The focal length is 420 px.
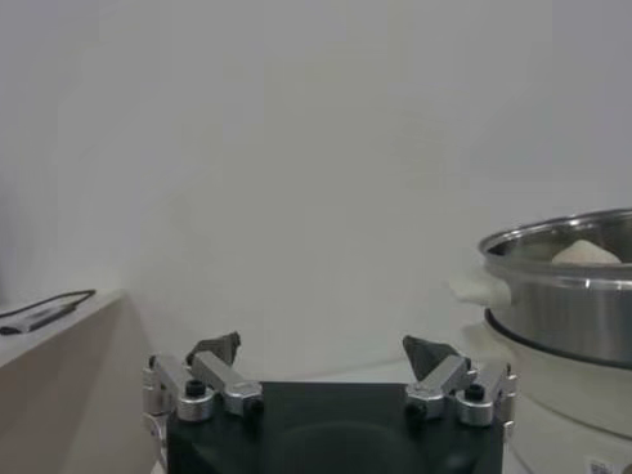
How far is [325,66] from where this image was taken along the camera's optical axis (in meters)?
0.648

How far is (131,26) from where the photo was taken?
0.641 m

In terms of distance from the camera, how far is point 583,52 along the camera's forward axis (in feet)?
2.122

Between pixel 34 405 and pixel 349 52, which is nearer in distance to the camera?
pixel 349 52

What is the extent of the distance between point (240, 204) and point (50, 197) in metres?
0.309

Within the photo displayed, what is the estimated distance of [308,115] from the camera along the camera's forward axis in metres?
0.657

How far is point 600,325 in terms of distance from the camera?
0.302m

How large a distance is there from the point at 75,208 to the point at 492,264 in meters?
0.625

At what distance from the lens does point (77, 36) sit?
0.643m

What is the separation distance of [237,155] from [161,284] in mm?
245

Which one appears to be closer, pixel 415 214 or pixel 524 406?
pixel 524 406

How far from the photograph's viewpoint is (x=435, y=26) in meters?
0.643

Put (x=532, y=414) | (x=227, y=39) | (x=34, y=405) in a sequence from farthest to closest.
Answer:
(x=34, y=405)
(x=227, y=39)
(x=532, y=414)

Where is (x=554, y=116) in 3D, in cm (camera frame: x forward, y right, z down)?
(65.7, 36.7, -18.5)

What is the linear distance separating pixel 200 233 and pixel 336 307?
25.1 centimetres

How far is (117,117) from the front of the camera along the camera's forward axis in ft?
2.154

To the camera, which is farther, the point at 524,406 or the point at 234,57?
the point at 234,57

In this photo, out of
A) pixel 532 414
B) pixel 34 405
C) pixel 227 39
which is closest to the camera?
pixel 532 414

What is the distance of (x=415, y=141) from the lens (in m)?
0.661

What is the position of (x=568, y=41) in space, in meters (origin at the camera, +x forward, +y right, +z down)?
(0.645, 0.383, -0.295)

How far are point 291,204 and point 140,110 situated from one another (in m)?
0.278

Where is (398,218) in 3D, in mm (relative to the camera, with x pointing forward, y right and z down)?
(676, 130, -29)

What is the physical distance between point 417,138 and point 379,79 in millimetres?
108
